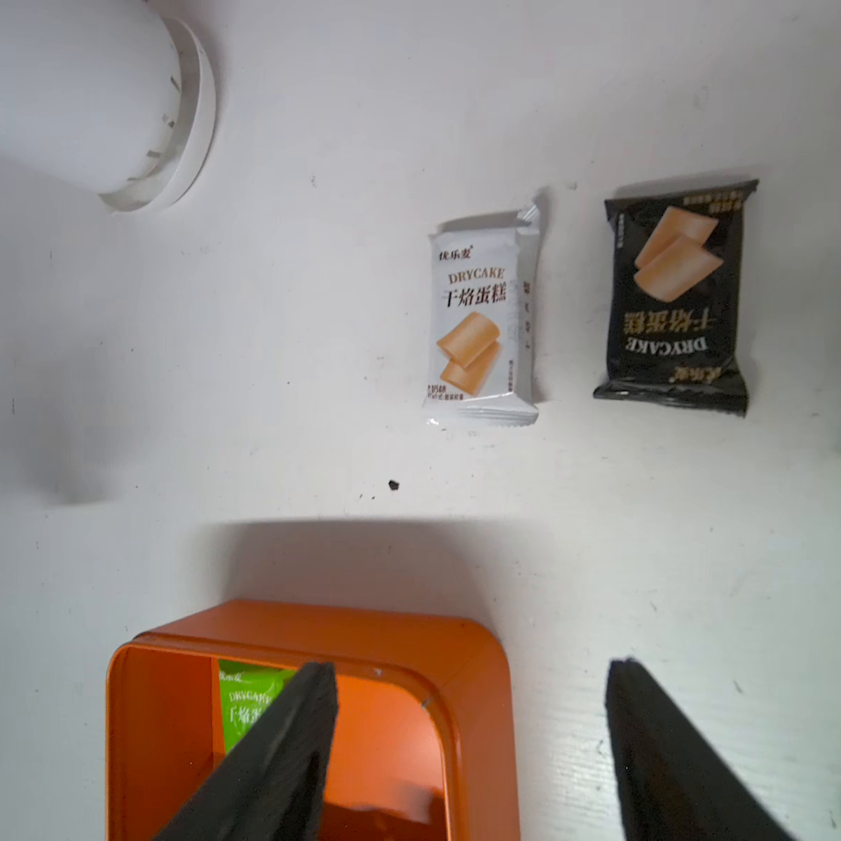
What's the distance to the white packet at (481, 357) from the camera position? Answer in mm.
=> approx. 203 mm
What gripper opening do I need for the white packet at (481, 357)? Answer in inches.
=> approx. 1.7 in
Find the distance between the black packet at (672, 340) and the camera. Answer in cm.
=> approx. 17.4 cm
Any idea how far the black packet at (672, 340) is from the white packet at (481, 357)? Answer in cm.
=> approx. 7.5 cm
